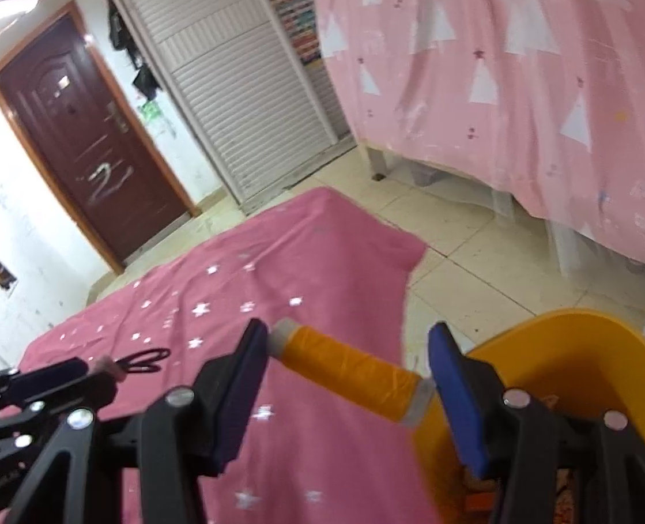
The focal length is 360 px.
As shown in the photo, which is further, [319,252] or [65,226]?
[65,226]

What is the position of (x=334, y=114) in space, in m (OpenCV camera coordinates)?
(0.071, -0.978, 2.216)

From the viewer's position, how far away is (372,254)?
1.043 feet

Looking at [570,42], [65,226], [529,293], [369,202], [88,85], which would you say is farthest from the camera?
[65,226]

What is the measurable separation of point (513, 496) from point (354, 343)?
0.152m

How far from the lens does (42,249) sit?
6.922 feet

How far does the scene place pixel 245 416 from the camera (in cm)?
8.8

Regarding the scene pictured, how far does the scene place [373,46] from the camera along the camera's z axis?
3.866ft

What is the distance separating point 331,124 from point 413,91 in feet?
3.731

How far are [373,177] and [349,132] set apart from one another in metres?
0.620

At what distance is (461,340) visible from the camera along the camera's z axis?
3.223 feet

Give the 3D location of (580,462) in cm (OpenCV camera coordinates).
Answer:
(5.7, 4.7, 5.5)

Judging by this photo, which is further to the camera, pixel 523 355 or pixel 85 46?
pixel 85 46

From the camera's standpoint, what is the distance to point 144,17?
1.454m

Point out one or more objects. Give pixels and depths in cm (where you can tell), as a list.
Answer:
- brown door (88,142): 216.1 cm
- orange thread spool (346,369)
- tiled floor (456,240): 128.2 cm
- yellow bin (629,361): 20.8 cm

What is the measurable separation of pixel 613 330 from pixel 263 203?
2.185 metres

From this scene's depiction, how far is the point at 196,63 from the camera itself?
1710mm

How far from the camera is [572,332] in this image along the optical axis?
9.98 inches
